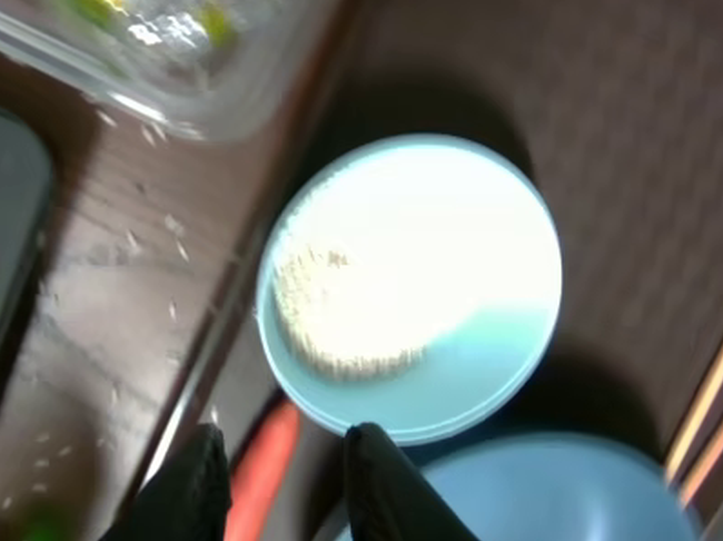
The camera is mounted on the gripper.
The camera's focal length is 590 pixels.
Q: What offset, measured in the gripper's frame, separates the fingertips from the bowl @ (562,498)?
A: The move is 0.147 m right, 0.185 m down and 0.148 m forward.
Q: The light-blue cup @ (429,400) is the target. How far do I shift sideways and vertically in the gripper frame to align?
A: To center the light-blue cup @ (429,400) on the tool axis, the gripper moves 0.062 m right and 0.100 m down.
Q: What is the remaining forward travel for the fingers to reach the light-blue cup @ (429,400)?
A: Around 0.127 m forward.
